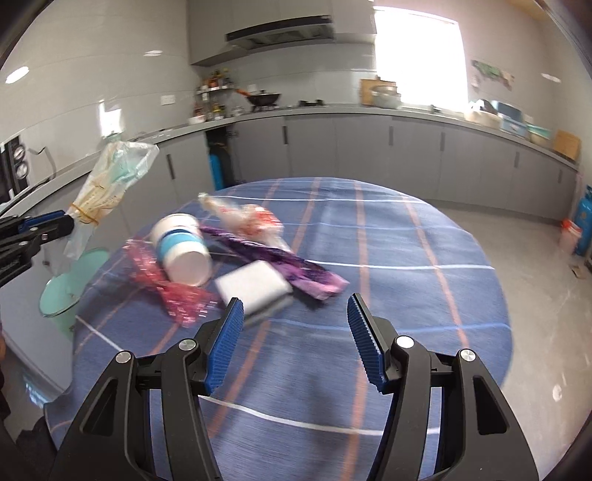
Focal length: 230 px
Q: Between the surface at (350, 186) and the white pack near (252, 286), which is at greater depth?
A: The surface at (350, 186), it's more distant.
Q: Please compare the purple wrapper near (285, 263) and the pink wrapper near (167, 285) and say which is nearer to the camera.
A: The pink wrapper is closer to the camera.
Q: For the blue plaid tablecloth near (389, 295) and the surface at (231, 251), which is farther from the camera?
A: I'd go with the surface at (231, 251).
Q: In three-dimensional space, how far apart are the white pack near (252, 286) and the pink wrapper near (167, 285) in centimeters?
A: ~9.8 cm
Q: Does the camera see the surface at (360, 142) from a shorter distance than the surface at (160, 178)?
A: No.
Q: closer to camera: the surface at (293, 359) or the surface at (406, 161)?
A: The closer one is the surface at (293, 359).
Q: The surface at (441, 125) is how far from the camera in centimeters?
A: Maybe 130.2 cm.
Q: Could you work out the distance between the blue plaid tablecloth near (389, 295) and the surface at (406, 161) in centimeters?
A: Estimated: 170.1 cm.
